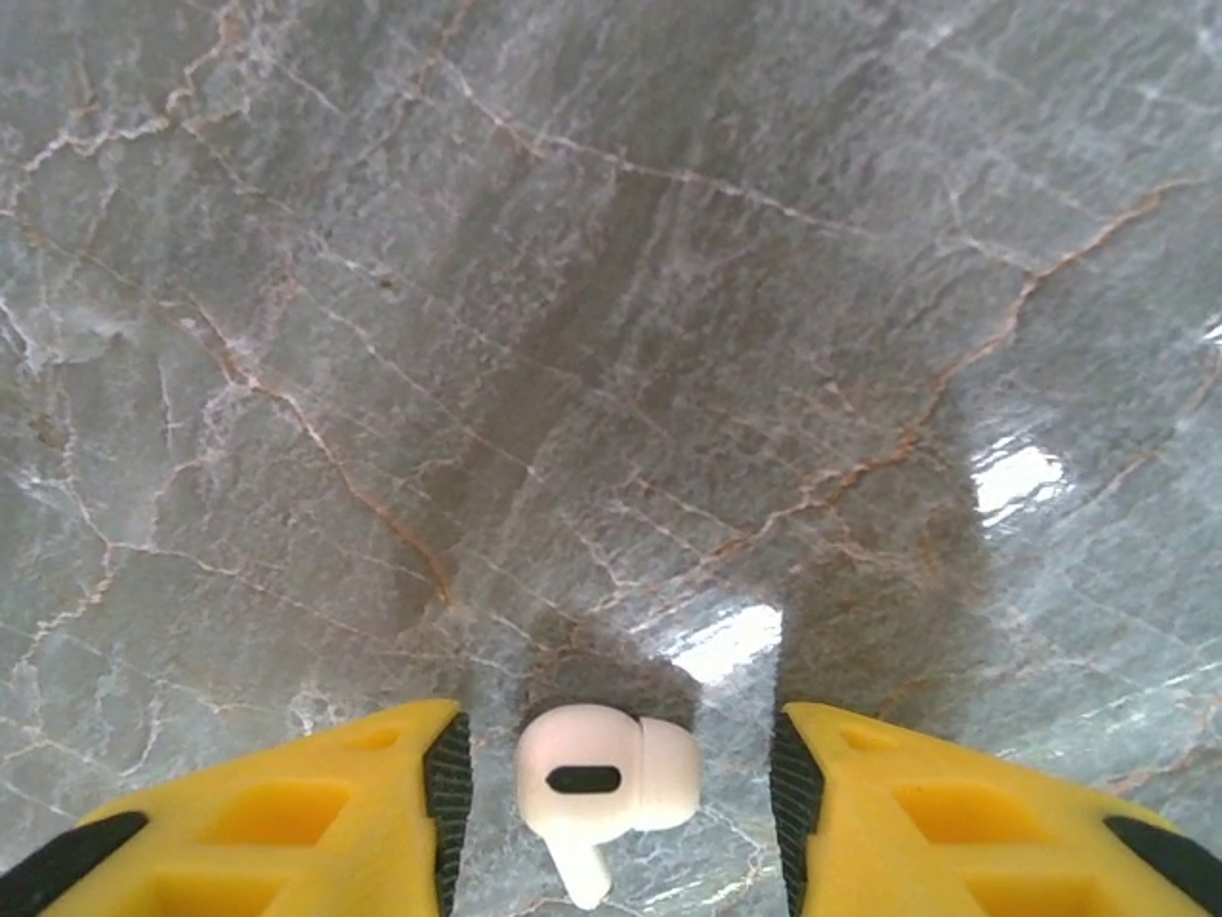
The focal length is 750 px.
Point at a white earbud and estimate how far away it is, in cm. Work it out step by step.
Location: (598, 770)
Endpoints: (542, 836), (662, 721)
Apparent size = √((662 - 542)² + (836 - 721)²) = 166 px
Real size ≈ 1.9 cm
Depth = focal length × real size / apparent size = 750 × 1.9 / 166 = 8.6 cm
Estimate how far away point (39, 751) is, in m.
0.110
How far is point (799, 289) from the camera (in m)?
0.070
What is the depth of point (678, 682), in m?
0.091
